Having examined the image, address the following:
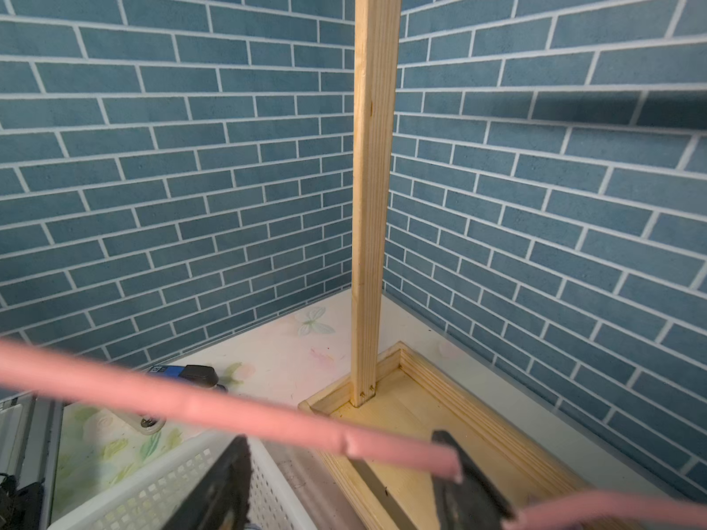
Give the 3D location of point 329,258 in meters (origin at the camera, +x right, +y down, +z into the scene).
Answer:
(-0.072, -0.015, 0.862)

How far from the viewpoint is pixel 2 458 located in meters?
0.41

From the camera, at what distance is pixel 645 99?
392 millimetres

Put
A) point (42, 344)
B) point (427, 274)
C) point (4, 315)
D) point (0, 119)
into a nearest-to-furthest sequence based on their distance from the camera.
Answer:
point (0, 119) → point (4, 315) → point (42, 344) → point (427, 274)

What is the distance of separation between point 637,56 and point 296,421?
0.54 metres

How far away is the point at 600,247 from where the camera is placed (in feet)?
1.54

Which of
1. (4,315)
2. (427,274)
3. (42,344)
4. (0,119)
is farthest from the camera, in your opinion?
(427,274)

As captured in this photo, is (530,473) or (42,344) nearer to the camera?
(530,473)

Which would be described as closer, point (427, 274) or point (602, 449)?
point (602, 449)

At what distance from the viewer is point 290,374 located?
1.911 ft

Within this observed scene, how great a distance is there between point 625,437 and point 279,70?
852mm

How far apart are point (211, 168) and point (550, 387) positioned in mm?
757

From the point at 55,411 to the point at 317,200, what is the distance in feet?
2.13

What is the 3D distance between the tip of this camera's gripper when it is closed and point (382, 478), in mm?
409

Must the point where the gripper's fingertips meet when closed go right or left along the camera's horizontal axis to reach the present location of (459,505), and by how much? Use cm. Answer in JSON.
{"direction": "right", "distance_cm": 3.1}

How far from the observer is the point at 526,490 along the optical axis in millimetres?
428

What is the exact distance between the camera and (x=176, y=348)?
25.98 inches

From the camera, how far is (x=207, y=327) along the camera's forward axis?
0.69 metres

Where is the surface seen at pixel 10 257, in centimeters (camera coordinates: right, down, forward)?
(-54.4, -1.2, 43.4)

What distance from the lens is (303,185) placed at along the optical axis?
2.368 ft

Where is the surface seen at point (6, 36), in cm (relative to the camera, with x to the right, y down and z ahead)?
(-45.2, -27.7, 36.6)

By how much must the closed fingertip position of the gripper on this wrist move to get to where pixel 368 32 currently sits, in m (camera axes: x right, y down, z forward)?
(0.019, -0.257, 0.194)

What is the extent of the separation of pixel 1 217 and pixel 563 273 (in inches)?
34.82

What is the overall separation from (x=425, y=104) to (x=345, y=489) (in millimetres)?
648

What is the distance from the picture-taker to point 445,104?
0.59 metres

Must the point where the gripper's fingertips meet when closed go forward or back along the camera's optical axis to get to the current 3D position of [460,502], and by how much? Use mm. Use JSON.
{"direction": "back", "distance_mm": 22}
